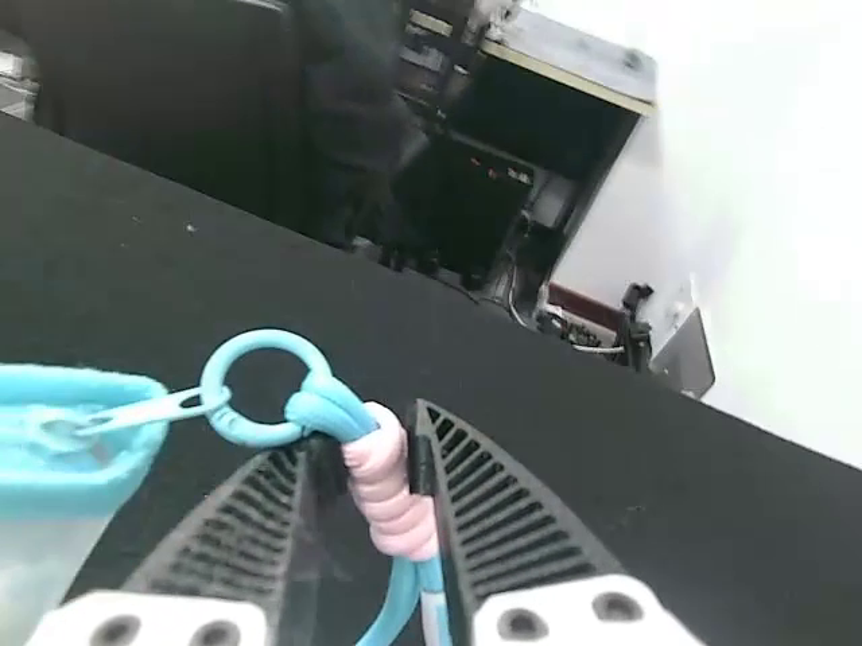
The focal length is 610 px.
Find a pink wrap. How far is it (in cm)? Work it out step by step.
Pixel: (388, 502)
Edges: (368, 436), (417, 560)
Size in pixels = √((417 - 368)² + (560 - 436)²) = 133 px
Physical size ≈ 2.9 cm
Depth = focal length × physical size / size in pixels = 610 × 2.9 / 133 = 13.3 cm
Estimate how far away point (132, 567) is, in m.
0.283
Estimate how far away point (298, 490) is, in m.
0.099
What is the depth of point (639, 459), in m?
0.413
